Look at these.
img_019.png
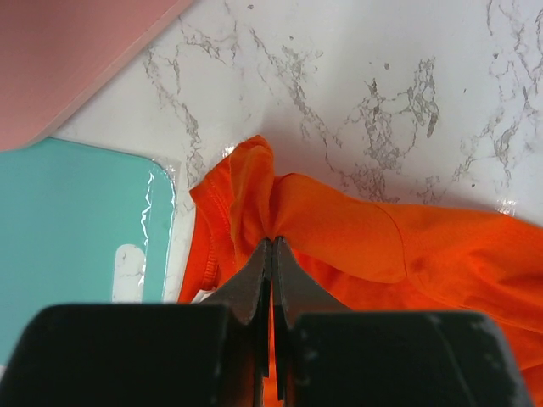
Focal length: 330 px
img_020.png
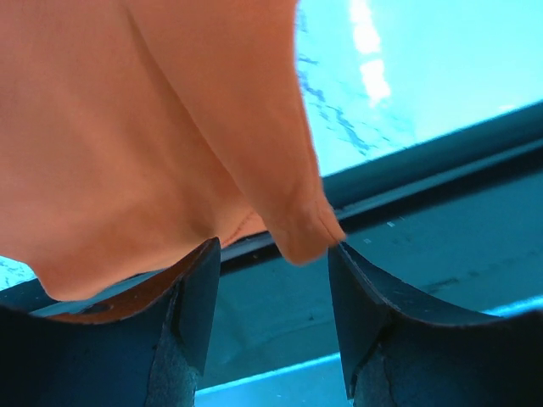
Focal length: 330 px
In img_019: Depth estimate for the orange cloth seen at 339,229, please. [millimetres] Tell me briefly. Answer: The orange cloth seen at 339,229 sits about 241 mm away.
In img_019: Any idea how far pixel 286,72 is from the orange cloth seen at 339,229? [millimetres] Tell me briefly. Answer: 134 mm
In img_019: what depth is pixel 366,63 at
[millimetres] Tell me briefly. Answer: It's 265 mm away.
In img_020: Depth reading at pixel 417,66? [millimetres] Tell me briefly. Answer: It's roughly 123 mm from the lens.
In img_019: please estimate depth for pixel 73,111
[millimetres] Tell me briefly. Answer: I'd estimate 272 mm.
